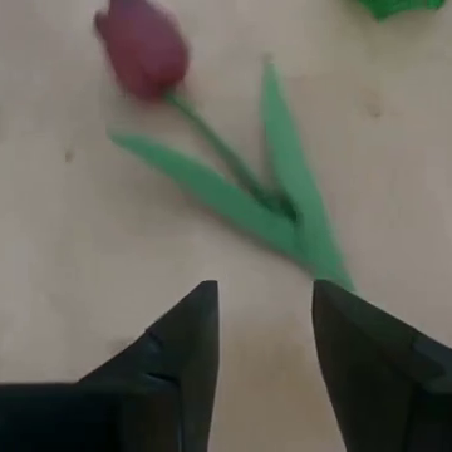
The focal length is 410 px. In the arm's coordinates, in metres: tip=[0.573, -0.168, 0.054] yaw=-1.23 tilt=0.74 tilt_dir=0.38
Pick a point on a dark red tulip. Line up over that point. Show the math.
Dark red tulip: at (138, 30)
Going straight down, the gripper lands at: (260, 324)
Offset right in the picture ≈ -0.047 m
Offset up in the picture ≈ 0.110 m
Picture right, in the arm's axes = (cos(yaw), sin(yaw)) = (cos(-1.23), sin(-1.23)) = (0.334, -0.942)
Picture up, in the arm's axes = (-sin(yaw), cos(yaw)) = (0.942, 0.334)
Move = offset right × picture right + offset up × picture up = -0.047 × (0.334, -0.942) + 0.110 × (0.942, 0.334) = (0.088, 0.081) m
Target = tip + move = (0.573, -0.168) + (0.088, 0.081) = (0.661, -0.087) m
Distance to move = √(0.088² + 0.081²) = 0.120 m
Lined up before the move (within 0.02 m)? 0.120 ≥ 0.02, so no
